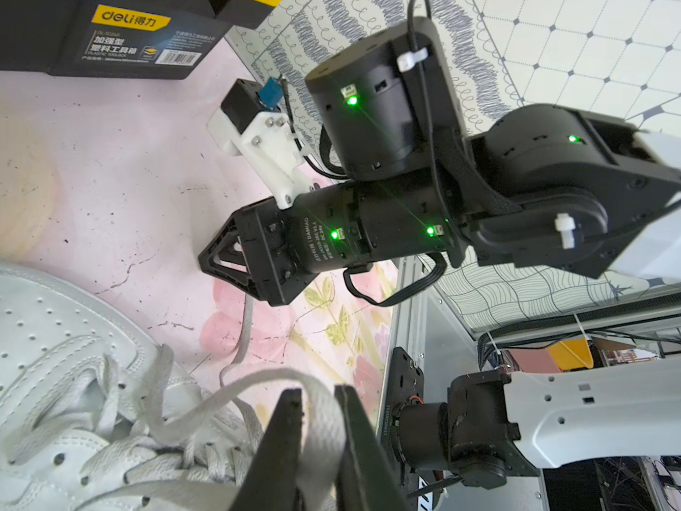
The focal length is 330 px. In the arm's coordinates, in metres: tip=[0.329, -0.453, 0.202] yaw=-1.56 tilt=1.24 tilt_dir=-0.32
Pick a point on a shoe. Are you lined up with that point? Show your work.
Shoe: pixel (21, 401)
Going straight down, the gripper lands at: (164, 434)
Gap right in the picture: about -0.057 m
Gap up in the picture: about 0.009 m
Picture right, in the arm's axes = (cos(yaw), sin(yaw)) = (cos(-1.56), sin(-1.56)) = (0.011, -1.000)
Picture up, in the arm's axes = (-sin(yaw), cos(yaw)) = (1.000, 0.011)
Move = gap right * picture right + gap up * picture up = -0.057 * (0.011, -1.000) + 0.009 * (1.000, 0.011) = (0.008, 0.057) m
Goal = tip + move = (0.329, -0.453) + (0.008, 0.057) = (0.337, -0.396) m
Distance to move = sqrt(0.008^2 + 0.057^2) = 0.058 m
Lined up (within 0.02 m)? 0.058 >= 0.02, so no
